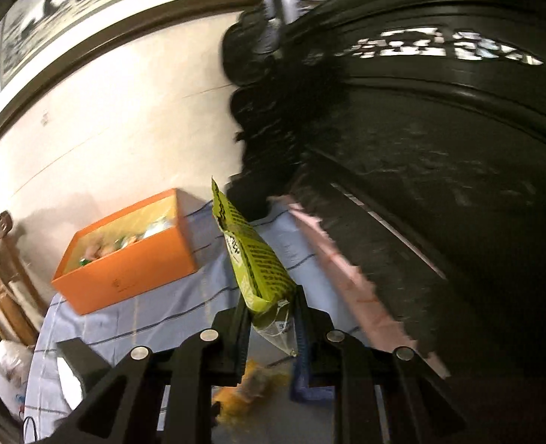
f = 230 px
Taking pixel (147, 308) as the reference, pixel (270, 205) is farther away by 196 mm.
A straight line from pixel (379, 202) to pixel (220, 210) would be 254 mm long.
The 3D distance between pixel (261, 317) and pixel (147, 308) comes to 379 mm.
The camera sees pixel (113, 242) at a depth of 534 mm.
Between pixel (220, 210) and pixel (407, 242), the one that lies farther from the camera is pixel (407, 242).
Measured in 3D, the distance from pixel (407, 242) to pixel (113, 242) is 671 mm.
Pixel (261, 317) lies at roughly 100 mm from the camera.
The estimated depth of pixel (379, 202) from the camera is 300 mm.
